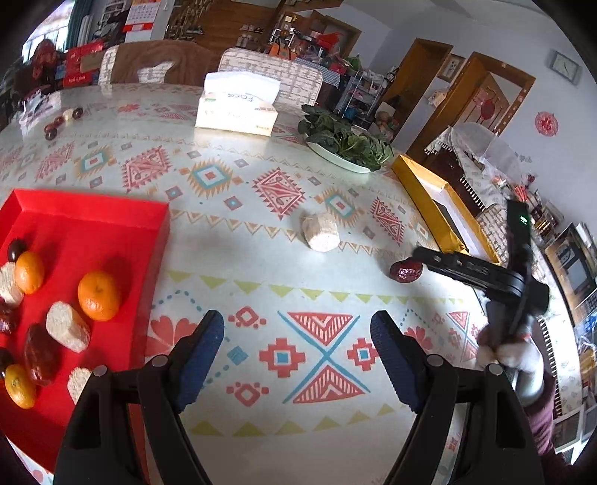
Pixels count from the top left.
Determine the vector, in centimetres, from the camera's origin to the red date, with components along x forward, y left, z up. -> (25.3, -13.0, -2.3)
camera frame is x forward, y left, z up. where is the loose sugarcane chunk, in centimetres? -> (23.0, -2.3, 2.0)
